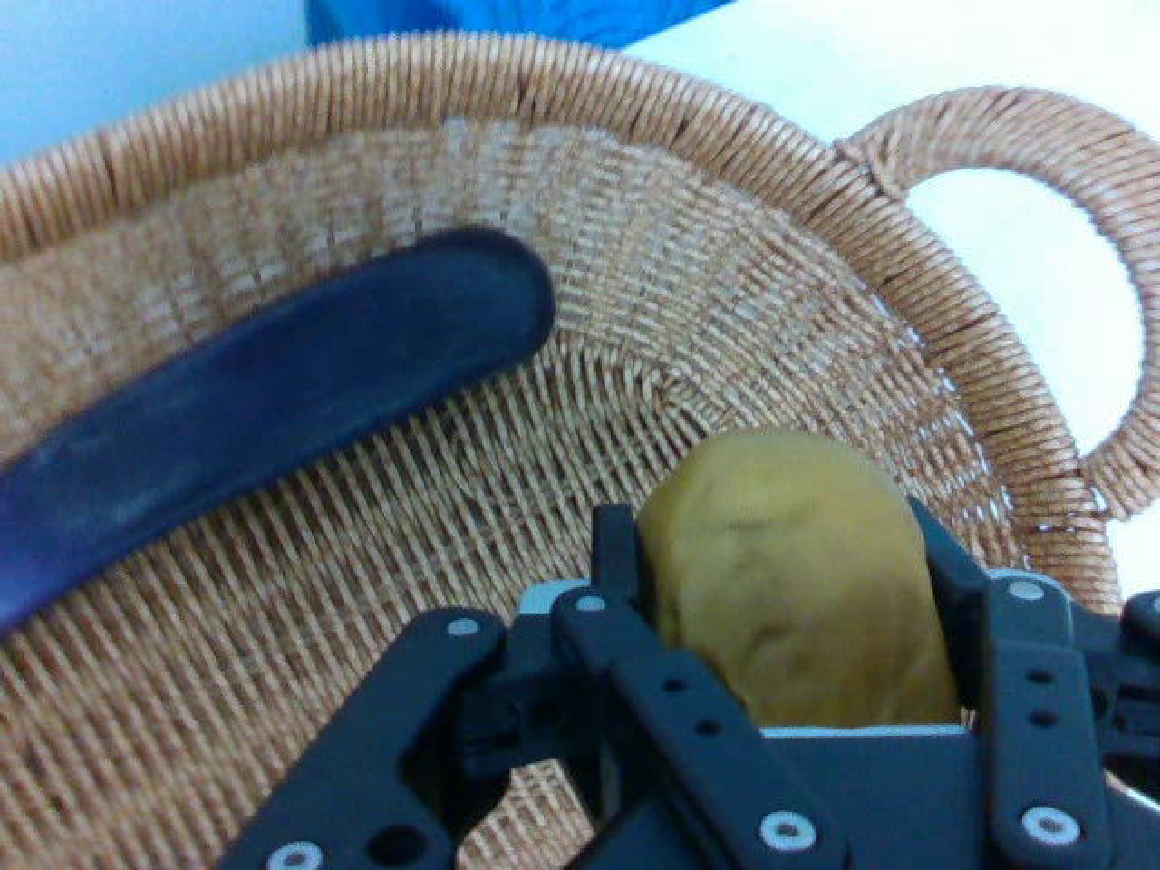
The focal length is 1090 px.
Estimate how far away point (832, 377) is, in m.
0.303
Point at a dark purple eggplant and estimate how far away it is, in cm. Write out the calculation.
Pixel: (274, 408)
Edges: (212, 338), (285, 476)
Size in pixels = √((285 - 212)² + (476 - 338)²) = 156 px
Real size ≈ 3.5 cm
Distance from the camera = focal length · real size / size in pixels = 1090 · 3.5 / 156 = 24.5 cm
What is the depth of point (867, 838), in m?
0.099
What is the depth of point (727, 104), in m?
0.271
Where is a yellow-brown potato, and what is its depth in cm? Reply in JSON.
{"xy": [798, 580], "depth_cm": 15.2}
